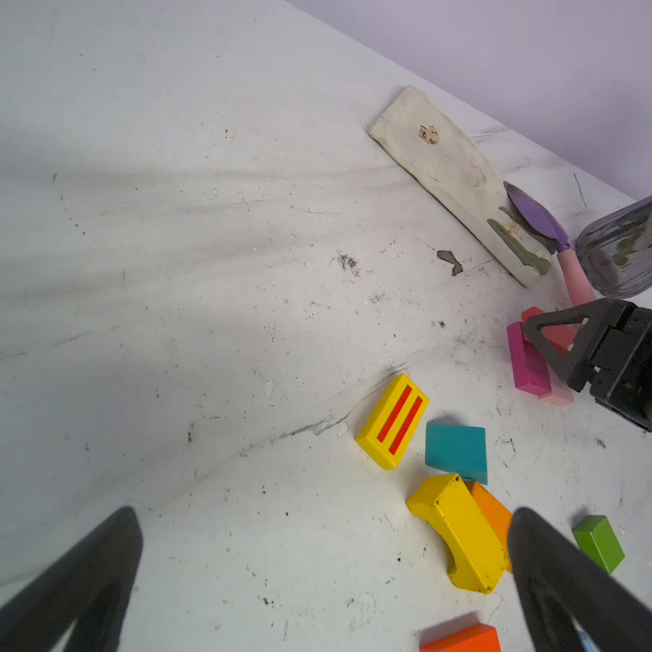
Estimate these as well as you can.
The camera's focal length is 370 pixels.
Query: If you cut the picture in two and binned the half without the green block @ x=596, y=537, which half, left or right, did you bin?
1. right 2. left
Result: 2. left
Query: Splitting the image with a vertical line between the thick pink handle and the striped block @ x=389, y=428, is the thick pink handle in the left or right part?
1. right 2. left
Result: 1. right
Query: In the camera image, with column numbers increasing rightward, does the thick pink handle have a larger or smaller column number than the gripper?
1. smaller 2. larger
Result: 2. larger
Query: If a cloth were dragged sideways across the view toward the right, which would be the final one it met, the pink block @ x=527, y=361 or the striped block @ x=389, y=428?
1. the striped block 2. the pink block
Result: 2. the pink block
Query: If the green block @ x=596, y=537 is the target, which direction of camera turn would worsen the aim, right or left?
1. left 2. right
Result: 1. left
